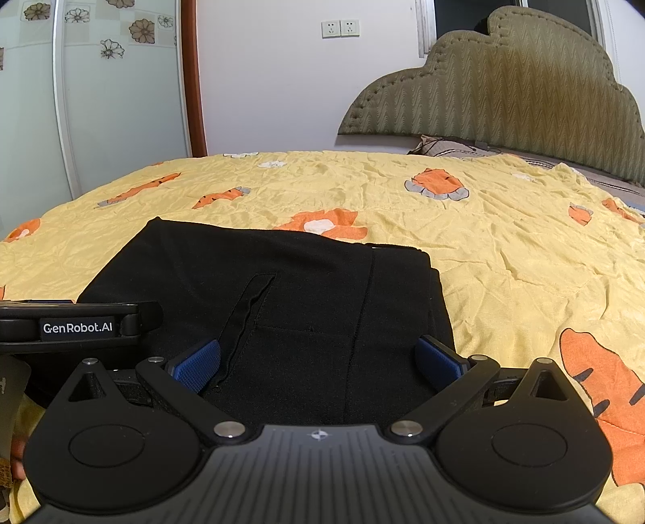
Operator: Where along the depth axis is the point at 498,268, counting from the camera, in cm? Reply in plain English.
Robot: Seen from the camera, the point at 498,268 lies at a depth of 24.1 centimeters.
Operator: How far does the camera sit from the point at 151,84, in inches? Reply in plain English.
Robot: Along the camera's viewing axis, the point at 151,84 is 41.6 inches out.
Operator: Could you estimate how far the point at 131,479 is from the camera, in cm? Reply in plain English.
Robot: In this image, the depth of the point at 131,479 is roughly 3.6 centimeters.
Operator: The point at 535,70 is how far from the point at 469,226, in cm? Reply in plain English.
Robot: The point at 469,226 and the point at 535,70 are 142.3 centimeters apart.
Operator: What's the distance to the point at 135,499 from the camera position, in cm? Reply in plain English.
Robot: In this image, the depth of the point at 135,499 is roughly 3.2 centimeters.
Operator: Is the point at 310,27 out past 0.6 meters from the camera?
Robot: Yes.
